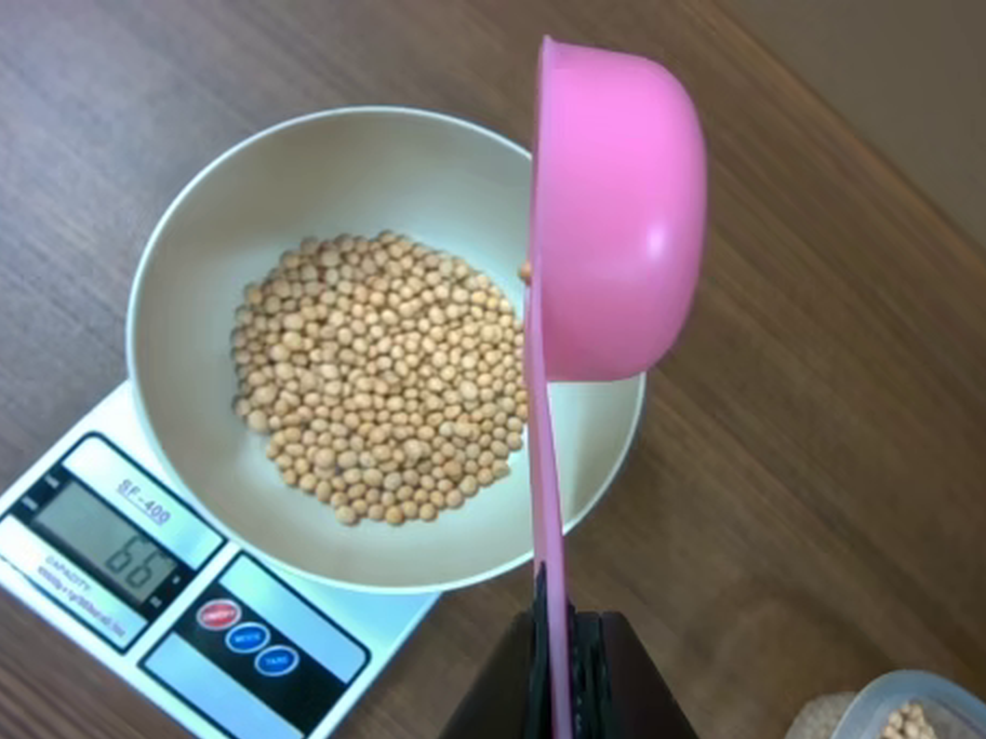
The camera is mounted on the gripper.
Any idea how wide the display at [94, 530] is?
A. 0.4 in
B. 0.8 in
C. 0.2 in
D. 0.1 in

B.

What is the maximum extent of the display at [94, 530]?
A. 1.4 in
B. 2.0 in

B.

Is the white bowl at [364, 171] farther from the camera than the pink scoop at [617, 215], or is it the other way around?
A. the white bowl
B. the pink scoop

A.

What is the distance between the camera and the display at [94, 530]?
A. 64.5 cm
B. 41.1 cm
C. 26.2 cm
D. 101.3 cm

C.

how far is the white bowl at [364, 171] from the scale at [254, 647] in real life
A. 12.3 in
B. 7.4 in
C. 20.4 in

B.

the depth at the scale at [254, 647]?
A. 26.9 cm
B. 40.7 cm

A.

